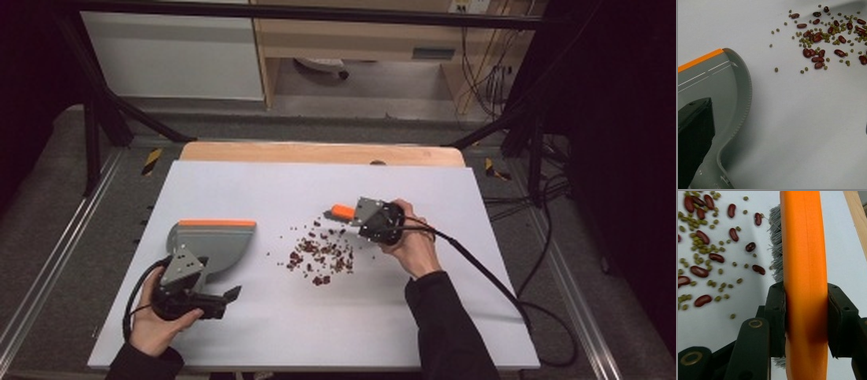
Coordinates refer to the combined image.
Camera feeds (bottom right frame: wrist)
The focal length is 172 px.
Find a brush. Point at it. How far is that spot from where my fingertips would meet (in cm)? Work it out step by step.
Where the fingertips would meet: at (801, 295), depth ~ 11.2 cm
Brush: at (804, 250), depth ~ 8.3 cm
Forward = object depth - fingertip depth = 8.3 - 11.2 = -2.9 cm
Right of the fingertips ~ -0.1 cm
Down from the fingertips ~ -2.4 cm
Straight-line distance = sqrt(forward**2 + right**2 + down**2) = sqrt((-2.9)**2 + (-0.1)**2 + (-2.4)**2) = 3.8 cm
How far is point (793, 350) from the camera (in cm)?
8.6
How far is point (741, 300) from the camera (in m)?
0.173
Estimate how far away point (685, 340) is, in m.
0.141
